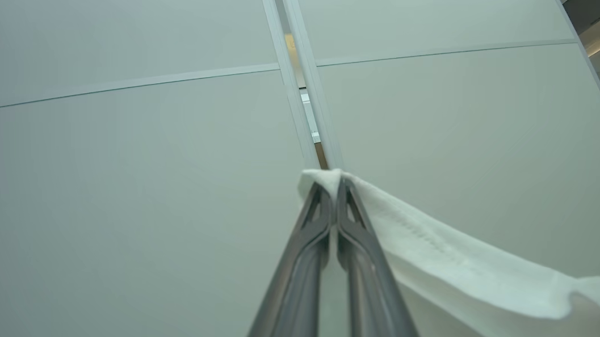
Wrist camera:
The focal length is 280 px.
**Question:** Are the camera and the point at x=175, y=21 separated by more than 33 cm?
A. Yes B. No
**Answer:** A

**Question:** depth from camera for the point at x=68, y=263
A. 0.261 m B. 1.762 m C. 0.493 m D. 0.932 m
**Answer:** C

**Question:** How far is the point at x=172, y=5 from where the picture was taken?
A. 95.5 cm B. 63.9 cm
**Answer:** B

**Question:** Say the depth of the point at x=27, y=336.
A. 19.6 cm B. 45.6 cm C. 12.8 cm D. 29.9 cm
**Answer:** B

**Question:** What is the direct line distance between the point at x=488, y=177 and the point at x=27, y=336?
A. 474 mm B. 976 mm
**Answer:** B

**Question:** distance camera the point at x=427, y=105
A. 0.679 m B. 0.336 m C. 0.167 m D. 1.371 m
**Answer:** A

